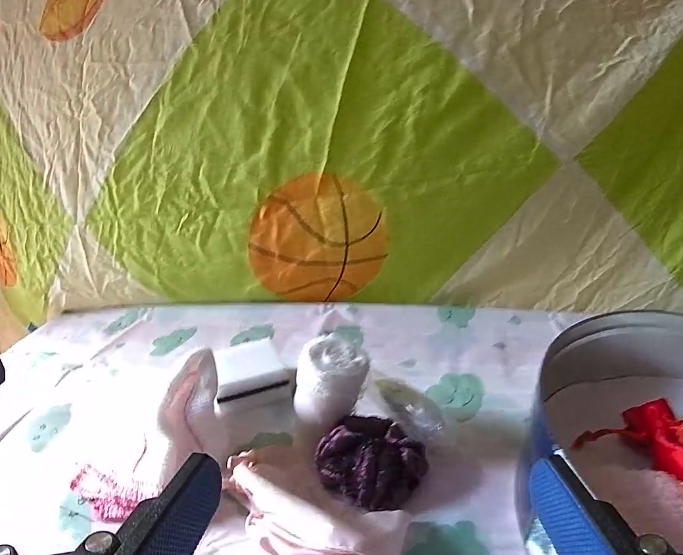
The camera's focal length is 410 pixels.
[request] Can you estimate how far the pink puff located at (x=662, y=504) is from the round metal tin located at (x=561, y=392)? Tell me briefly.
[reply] Approximately 4.9 in.
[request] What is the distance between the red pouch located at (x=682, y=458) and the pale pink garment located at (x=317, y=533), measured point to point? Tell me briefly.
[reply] About 7.2 in, straight-line.
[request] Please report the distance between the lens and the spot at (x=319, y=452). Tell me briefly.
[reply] 8.1 in, roughly.
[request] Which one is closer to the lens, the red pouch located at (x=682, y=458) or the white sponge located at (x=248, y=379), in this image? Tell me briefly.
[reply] The red pouch, I think.
